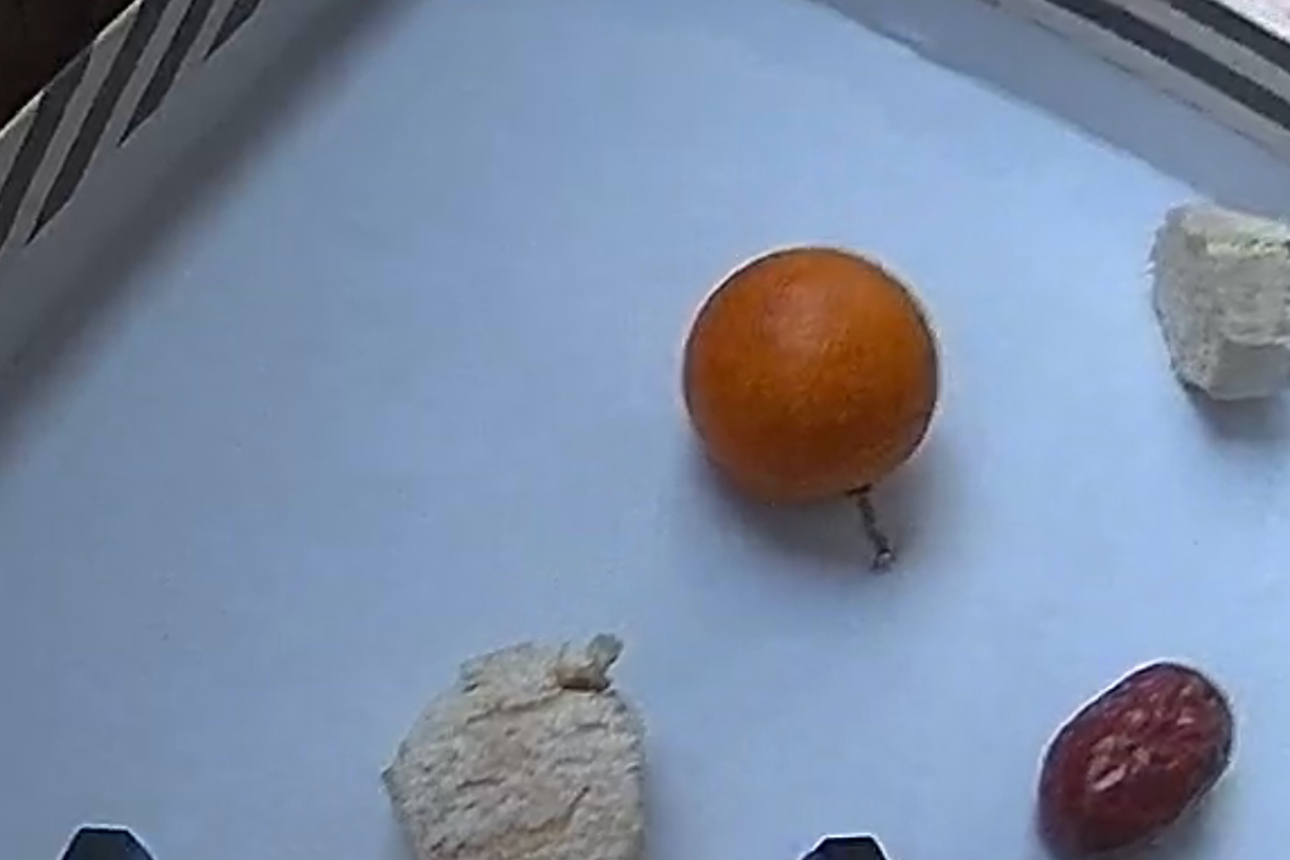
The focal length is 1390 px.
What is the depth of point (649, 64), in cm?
21.7
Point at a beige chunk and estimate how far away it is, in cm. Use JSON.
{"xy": [516, 771], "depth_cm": 14.8}
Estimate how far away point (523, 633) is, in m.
0.174
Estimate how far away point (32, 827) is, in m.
0.162
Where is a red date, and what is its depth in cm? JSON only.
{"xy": [1156, 739], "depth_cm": 15.1}
